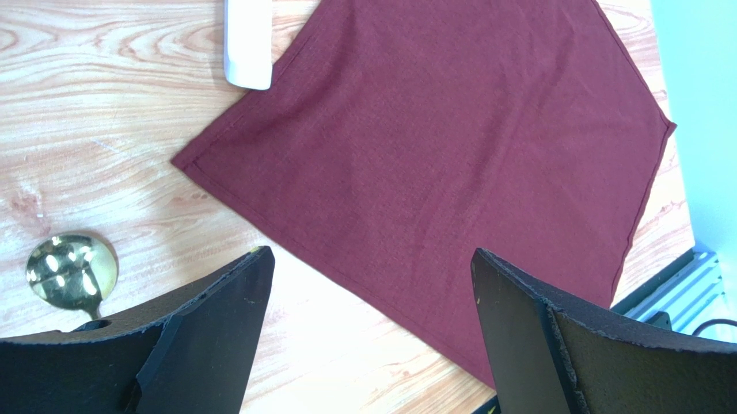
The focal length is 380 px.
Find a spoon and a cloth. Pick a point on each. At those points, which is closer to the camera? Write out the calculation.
Spoon: pixel (70, 266), depth: about 19.7 cm
Cloth: pixel (456, 128), depth: about 36.8 cm
Depths: 19.7 < 36.8
Answer: spoon
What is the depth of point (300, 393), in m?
0.286
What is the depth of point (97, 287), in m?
0.213
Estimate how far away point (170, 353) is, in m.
0.074
